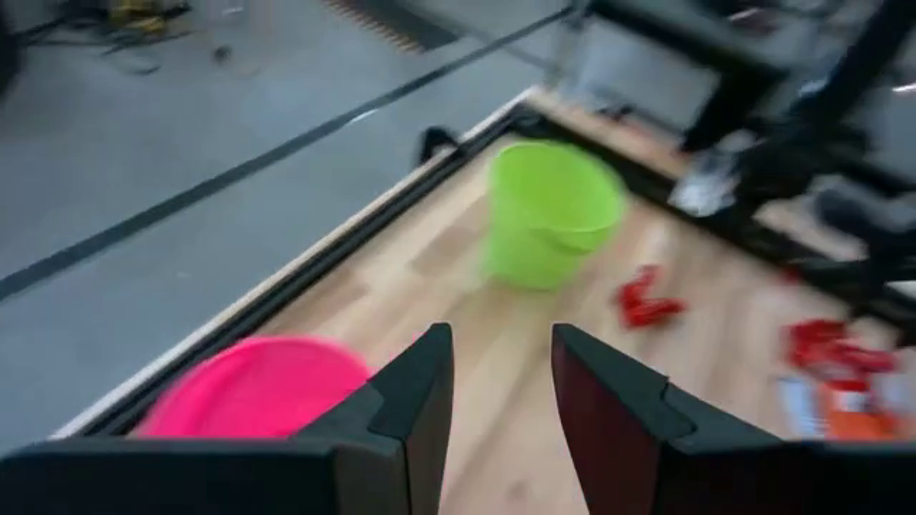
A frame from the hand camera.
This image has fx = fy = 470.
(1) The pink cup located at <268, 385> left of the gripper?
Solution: yep
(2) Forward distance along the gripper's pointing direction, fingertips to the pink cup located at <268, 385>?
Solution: 0.183 m
